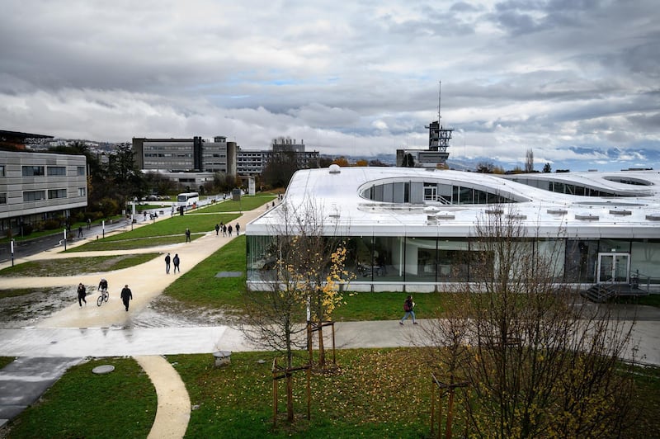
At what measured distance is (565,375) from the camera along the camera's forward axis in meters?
9.76

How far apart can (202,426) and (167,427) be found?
98 centimetres

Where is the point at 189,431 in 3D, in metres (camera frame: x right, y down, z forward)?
(-3.94, 5.95, 13.46)

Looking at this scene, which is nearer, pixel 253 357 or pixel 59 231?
pixel 253 357

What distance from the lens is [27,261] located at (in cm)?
3919

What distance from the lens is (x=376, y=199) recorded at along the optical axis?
45625 mm

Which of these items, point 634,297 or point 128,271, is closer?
point 634,297

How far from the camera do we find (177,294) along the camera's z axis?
29.0 m

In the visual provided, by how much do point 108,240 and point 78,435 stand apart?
4095cm

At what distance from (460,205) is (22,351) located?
1246 inches

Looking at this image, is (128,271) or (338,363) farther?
(128,271)

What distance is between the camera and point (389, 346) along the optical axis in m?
19.8

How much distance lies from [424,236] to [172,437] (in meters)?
18.8

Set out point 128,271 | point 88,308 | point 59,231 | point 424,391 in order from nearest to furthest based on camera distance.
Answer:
point 424,391 → point 88,308 → point 128,271 → point 59,231

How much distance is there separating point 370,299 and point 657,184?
6333 cm

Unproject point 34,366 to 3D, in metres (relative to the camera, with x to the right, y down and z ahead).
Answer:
(-11.14, 5.55, 18.09)

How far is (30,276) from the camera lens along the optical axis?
1331 inches

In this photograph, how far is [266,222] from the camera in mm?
28906

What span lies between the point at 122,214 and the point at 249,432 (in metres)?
69.8

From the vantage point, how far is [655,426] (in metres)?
13.6

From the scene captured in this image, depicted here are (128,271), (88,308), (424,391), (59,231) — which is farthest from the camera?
(59,231)

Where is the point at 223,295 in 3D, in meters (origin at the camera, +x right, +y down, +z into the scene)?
(-6.22, 4.48, 28.19)

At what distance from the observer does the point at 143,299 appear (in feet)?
91.0
